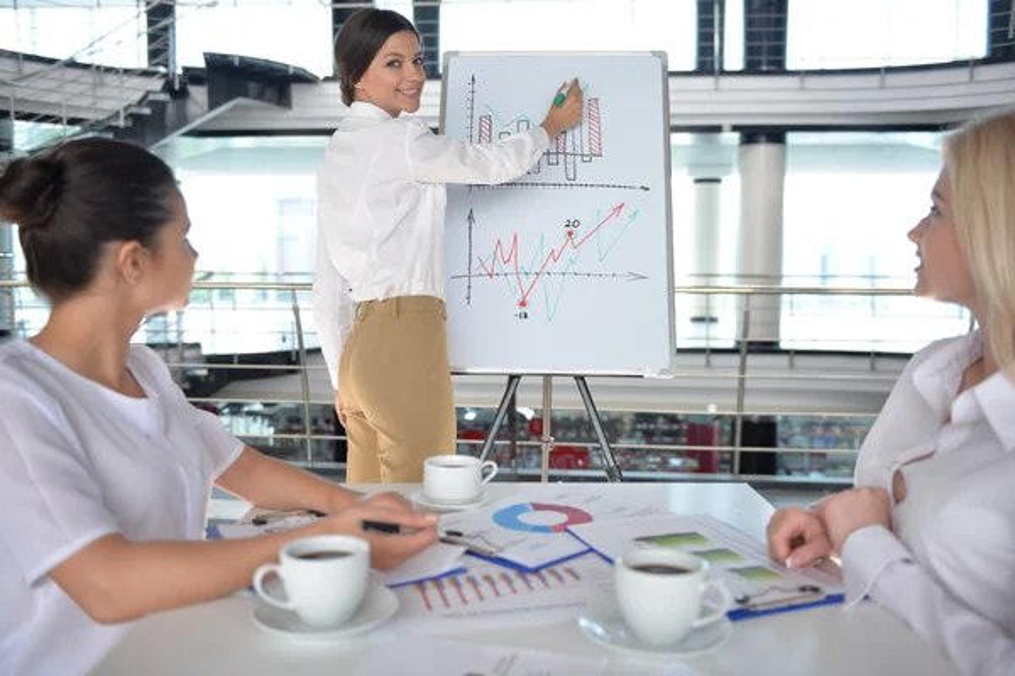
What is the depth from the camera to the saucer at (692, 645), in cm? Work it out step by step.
Edges: (577, 624), (731, 633)
Actual span across the view ≈ 10.2 cm
Span in pixels = √((731 − 577)² + (633 − 624)²) = 154 px
Focal length ≈ 890 px
Depth = focal length × actual span ÷ span in pixels = 890 × 10.2 ÷ 154 = 58.9 cm
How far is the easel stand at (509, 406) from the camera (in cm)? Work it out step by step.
Edges: (479, 458), (614, 457)
Actual span across the view ≈ 26.7 cm
Span in pixels = √((614 − 479)² + (458 − 457)²) = 135 px
Depth = focal length × actual span ÷ span in pixels = 890 × 26.7 ÷ 135 = 176.0 cm
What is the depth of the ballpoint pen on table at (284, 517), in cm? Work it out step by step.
Edges: (251, 521), (325, 513)
Actual span across the view ≈ 7.4 cm
Span in pixels = √((325 − 251)² + (521 − 513)²) = 74 px
Depth = focal length × actual span ÷ span in pixels = 890 × 7.4 ÷ 74 = 89.0 cm
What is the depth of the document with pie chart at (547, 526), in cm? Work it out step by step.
Edges: (441, 526), (664, 507)
Actual span across the view ≈ 21.4 cm
Span in pixels = √((664 − 441)² + (526 − 507)²) = 224 px
Depth = focal length × actual span ÷ span in pixels = 890 × 21.4 ÷ 224 = 85.0 cm
